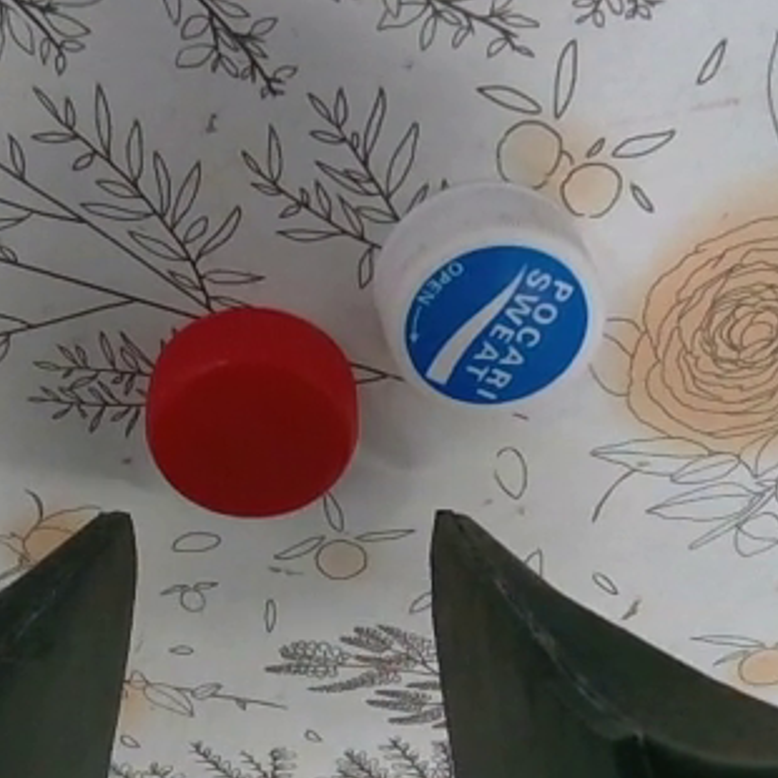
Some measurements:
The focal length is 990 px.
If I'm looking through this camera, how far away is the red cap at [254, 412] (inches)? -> Roughly 5.5 in.
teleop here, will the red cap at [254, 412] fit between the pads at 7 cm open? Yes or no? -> yes
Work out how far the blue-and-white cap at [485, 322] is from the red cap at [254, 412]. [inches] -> 1.4 in or so.
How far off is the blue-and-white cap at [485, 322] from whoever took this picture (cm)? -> Roughly 13.1 cm.
